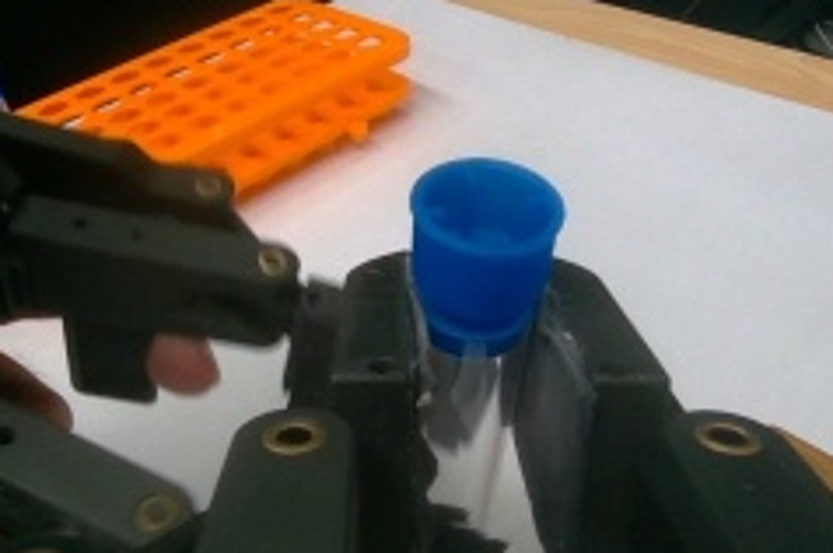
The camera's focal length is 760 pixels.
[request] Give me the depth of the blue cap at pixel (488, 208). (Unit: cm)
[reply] 7.2 cm
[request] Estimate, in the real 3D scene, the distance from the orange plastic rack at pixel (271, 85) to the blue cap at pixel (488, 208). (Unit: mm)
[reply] 356 mm
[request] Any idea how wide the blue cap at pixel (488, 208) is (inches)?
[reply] 0.5 in
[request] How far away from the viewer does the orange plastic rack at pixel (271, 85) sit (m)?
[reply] 0.406 m
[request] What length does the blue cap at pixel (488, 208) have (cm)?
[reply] 2.0 cm
